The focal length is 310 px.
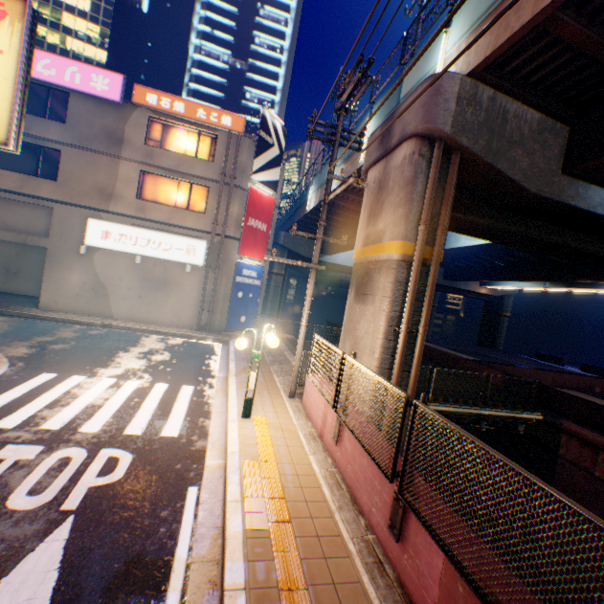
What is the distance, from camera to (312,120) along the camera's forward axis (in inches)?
361

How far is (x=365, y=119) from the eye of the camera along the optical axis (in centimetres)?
1410

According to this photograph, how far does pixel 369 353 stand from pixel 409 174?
4991 millimetres

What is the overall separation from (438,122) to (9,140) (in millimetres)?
10216

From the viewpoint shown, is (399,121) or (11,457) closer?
(11,457)

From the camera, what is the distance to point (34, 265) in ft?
65.5

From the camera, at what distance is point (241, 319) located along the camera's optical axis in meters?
20.0

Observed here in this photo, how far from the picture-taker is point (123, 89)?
16.2 metres

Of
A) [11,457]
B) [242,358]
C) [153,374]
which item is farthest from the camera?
[242,358]

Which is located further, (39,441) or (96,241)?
(96,241)

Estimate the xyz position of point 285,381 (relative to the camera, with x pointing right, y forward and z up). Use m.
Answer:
(-0.58, 10.89, -2.82)

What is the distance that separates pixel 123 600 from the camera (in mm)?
3259

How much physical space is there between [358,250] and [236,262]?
10258 millimetres

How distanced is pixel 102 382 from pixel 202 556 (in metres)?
6.64

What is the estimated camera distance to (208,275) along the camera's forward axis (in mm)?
17789

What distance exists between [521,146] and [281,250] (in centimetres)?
2671

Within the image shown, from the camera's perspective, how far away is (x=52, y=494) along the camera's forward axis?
450cm

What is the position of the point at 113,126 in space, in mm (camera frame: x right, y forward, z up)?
(-10118, 16469, 9404)

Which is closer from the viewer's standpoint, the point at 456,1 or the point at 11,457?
the point at 11,457

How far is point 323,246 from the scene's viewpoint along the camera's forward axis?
1199 inches

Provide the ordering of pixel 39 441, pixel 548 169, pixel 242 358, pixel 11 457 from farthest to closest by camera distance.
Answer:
pixel 242 358 > pixel 548 169 > pixel 39 441 > pixel 11 457

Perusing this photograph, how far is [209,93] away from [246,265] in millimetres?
37033

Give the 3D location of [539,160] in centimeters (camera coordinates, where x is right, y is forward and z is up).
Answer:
(641, 823, 382)
